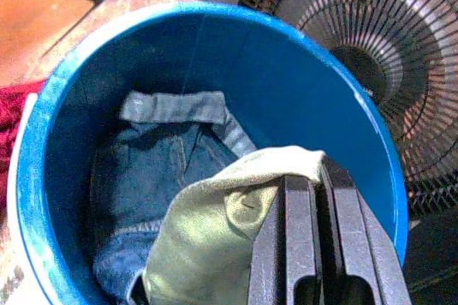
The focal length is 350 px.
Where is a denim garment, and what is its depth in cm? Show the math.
Pixel: (159, 168)
Endpoints: (95, 277), (209, 91)
Size in the image = √((209 - 95)² + (277 - 91)²) = 218 px
Real size ≈ 22.2 cm
Depth = focal length × real size / size in the image = 350 × 22.2 / 218 = 35.6 cm
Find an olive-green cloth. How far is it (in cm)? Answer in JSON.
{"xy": [214, 250], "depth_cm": 12.1}
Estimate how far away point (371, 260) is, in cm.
6.9
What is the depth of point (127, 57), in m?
0.309
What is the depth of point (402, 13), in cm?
34.6
